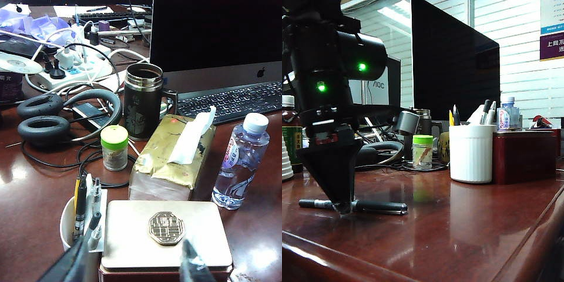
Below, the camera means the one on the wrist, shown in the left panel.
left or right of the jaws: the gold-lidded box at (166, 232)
Right
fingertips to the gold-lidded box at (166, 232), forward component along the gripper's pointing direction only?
Approx. 15.6 cm
